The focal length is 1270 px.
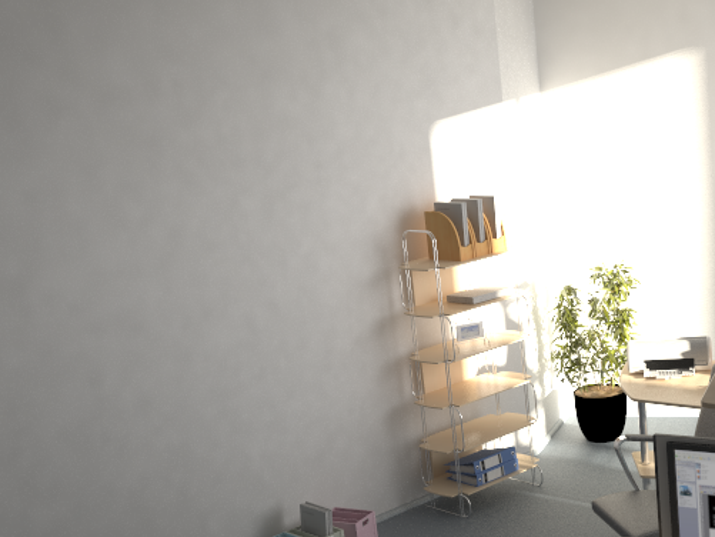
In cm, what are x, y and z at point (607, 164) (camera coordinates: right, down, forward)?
(158, -66, 795)

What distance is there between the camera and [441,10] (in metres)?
6.98

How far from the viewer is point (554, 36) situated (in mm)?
7932

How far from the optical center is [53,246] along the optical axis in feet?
18.5

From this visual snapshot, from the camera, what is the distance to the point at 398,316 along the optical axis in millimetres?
6913

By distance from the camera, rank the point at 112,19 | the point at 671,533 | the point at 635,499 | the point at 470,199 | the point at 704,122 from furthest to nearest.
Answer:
the point at 704,122, the point at 470,199, the point at 112,19, the point at 635,499, the point at 671,533

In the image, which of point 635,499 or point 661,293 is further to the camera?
point 661,293

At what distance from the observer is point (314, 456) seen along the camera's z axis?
260 inches

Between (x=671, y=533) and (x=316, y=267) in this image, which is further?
(x=316, y=267)

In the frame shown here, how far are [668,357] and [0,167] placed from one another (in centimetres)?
333

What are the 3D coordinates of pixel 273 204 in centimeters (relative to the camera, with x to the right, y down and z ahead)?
(-41, -31, 635)

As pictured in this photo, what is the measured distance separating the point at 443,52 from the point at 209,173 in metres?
1.65

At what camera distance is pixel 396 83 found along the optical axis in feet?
22.3

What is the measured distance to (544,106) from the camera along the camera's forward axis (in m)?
8.04

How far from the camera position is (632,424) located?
8.00 m

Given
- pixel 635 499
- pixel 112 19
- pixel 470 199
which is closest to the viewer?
pixel 635 499

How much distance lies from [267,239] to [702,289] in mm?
3038

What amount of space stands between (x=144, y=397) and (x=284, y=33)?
1.89 metres

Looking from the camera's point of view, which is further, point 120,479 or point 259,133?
point 259,133

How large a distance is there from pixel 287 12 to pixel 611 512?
114 inches

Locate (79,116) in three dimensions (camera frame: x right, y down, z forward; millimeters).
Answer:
(-1195, -651, 5688)

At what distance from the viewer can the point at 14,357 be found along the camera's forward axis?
5550 millimetres

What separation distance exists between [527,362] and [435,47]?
77.3 inches
